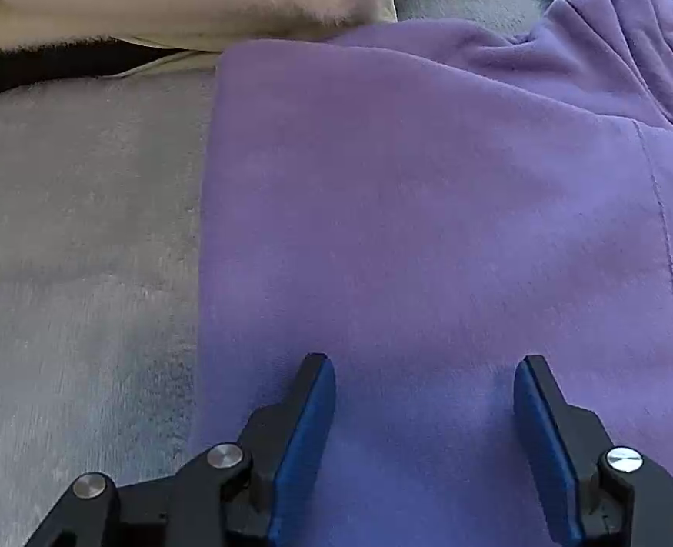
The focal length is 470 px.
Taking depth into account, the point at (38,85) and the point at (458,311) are 9.2 inches apart.
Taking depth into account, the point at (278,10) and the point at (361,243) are 4.0 inches apart.
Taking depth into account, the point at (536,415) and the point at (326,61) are 5.2 inches apart.
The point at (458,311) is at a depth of 4.9 inches.
